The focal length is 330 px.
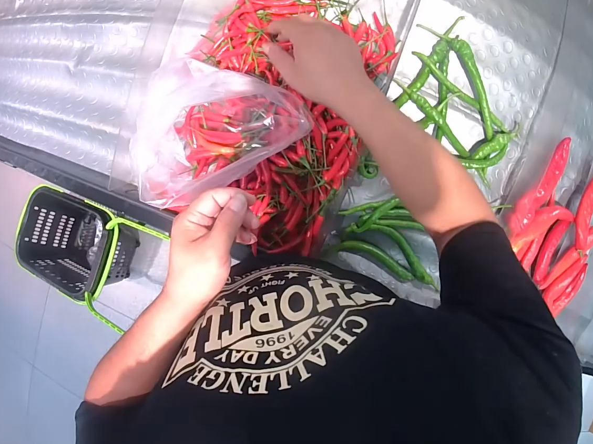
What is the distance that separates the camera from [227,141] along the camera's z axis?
46.2 cm

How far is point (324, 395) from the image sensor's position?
0.660 feet

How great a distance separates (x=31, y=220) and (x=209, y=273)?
1.25 m

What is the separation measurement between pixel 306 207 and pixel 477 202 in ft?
0.89

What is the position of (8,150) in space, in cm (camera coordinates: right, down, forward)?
(-74.7, -20.2, 58.5)

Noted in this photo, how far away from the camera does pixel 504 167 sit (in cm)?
50.9

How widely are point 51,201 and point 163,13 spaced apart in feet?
3.60

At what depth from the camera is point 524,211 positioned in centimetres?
46.6

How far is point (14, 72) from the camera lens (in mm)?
518

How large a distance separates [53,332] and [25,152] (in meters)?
1.14

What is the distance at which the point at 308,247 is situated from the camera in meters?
0.55

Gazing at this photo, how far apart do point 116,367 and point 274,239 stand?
12.70 inches

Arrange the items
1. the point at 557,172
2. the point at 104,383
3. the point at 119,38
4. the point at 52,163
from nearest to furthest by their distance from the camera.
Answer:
the point at 104,383 < the point at 557,172 < the point at 119,38 < the point at 52,163

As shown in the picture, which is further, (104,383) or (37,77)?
(37,77)

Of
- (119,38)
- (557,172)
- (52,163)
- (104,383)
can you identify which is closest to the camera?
(104,383)

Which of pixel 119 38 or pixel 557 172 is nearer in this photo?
pixel 557 172

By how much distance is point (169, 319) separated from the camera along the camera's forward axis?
307mm

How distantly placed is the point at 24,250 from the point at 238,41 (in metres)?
1.24

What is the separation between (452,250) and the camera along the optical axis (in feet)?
1.09

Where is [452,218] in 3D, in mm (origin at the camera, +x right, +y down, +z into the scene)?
(182, -5, 346)

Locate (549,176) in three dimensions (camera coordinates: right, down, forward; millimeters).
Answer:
(456, -83, 444)

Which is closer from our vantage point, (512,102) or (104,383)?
(104,383)

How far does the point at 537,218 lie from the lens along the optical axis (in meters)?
0.47
